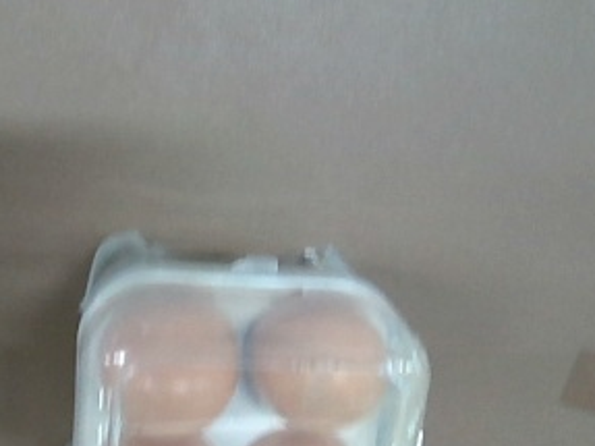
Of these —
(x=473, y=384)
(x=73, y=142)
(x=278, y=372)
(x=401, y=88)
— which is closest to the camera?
(x=278, y=372)

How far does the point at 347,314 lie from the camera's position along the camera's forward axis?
0.797ft

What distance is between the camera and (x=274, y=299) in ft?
0.815

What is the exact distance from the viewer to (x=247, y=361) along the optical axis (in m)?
0.240

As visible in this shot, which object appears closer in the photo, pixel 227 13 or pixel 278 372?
pixel 278 372

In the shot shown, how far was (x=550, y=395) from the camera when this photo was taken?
1.050 ft

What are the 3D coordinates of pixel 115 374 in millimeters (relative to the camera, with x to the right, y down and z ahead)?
(-53, 44, 228)

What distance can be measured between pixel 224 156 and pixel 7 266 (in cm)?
8.3

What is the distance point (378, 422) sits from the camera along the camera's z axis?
255 mm

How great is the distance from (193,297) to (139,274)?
0.018 metres

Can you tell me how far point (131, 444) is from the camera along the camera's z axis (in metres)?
0.245

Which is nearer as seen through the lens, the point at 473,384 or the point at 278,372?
the point at 278,372

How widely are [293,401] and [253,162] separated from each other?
0.270 ft

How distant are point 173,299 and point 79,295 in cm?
5.1

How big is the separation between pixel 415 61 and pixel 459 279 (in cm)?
8.0

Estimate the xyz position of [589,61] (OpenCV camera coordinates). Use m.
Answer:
(0.101, -0.057, 0.296)

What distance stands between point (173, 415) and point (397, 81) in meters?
0.135

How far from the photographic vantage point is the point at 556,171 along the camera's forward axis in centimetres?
30.2

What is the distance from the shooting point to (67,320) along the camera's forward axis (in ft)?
0.887

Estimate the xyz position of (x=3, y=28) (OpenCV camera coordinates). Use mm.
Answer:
(-94, -63, 246)

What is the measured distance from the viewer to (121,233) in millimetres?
268

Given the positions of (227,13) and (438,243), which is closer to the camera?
(227,13)

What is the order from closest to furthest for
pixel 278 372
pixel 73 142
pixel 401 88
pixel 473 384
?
1. pixel 278 372
2. pixel 73 142
3. pixel 401 88
4. pixel 473 384
